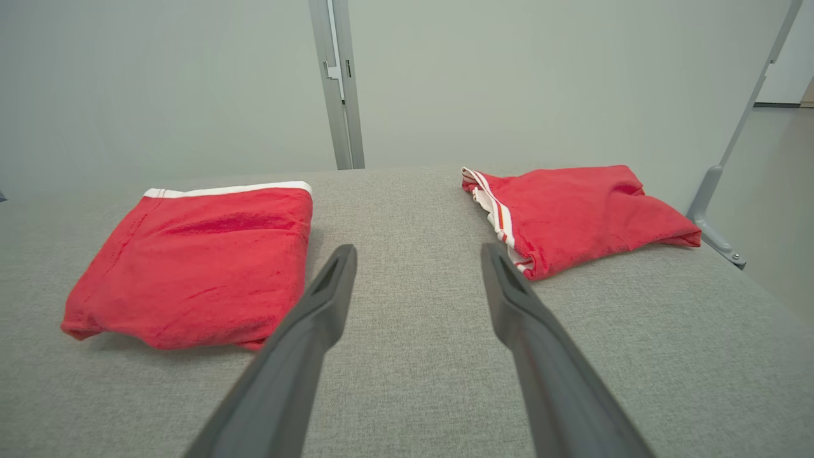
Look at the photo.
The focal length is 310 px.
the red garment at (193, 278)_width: 6.5 in
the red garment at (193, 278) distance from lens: 8.6 in
